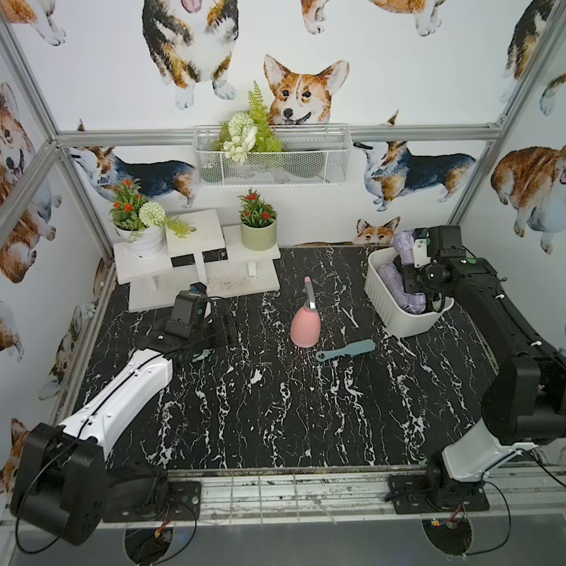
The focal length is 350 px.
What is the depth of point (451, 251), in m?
0.686
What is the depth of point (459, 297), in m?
0.615
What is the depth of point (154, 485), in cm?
64.6
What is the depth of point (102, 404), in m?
0.476
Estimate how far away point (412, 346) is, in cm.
99.3
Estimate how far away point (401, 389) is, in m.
0.917
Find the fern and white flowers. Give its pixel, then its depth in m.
(245, 134), 0.805 m
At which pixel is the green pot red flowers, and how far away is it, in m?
(258, 219), 0.926 m
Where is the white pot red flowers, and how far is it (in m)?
(142, 225), 0.898 m
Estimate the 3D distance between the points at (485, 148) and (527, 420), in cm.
81.9
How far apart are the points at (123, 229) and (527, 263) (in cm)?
91.8
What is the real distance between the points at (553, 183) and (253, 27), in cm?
77.6
